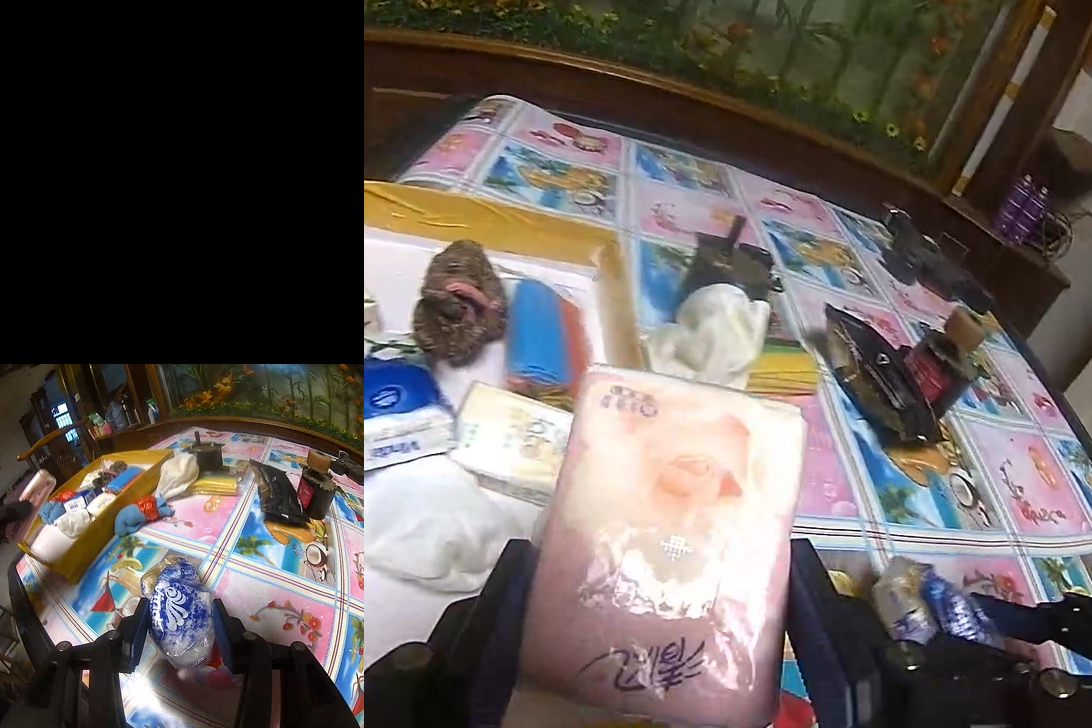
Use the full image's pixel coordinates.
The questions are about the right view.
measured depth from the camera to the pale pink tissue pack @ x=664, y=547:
10 cm
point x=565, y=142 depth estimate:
59 cm
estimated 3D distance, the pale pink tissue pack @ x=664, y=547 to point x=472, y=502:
13 cm
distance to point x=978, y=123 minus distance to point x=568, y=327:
114 cm
